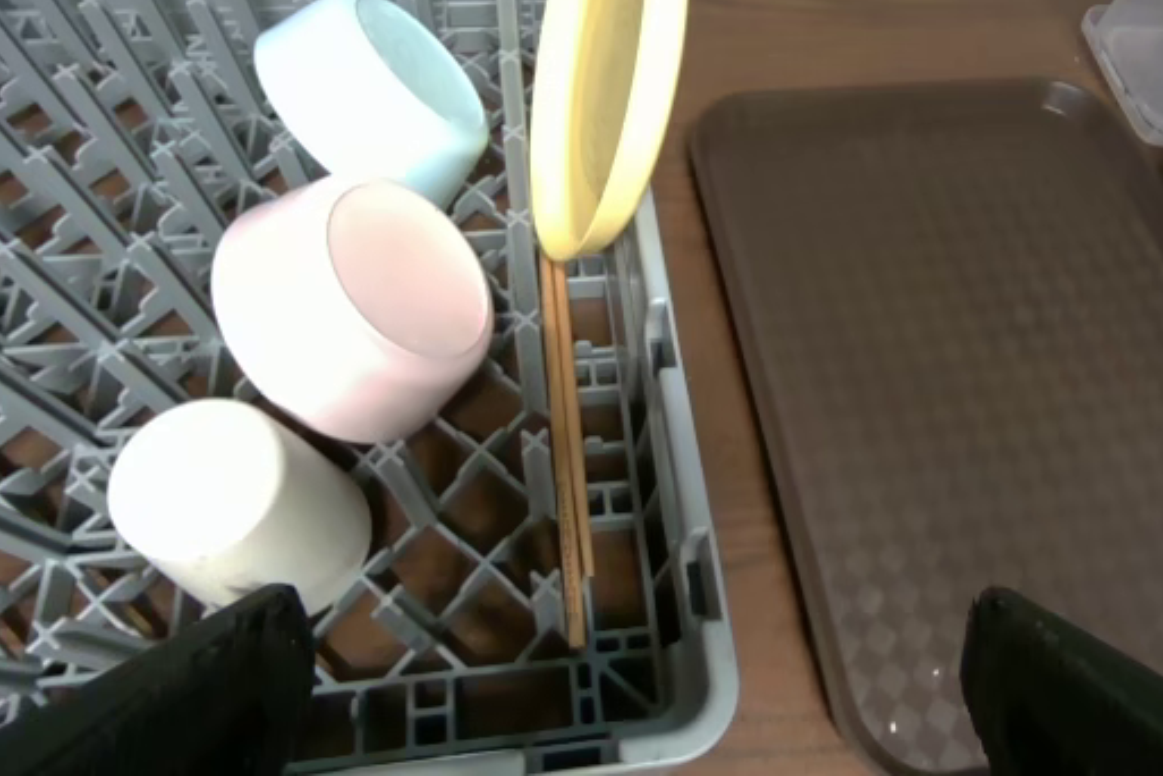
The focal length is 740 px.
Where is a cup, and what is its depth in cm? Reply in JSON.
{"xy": [243, 513], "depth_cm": 24.2}
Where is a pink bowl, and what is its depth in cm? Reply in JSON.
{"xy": [347, 280], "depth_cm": 27.7}
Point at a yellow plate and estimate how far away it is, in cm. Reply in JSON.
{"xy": [610, 51], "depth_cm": 37.5}
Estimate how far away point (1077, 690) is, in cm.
7.2
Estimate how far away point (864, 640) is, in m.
0.336
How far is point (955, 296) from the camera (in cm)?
43.0
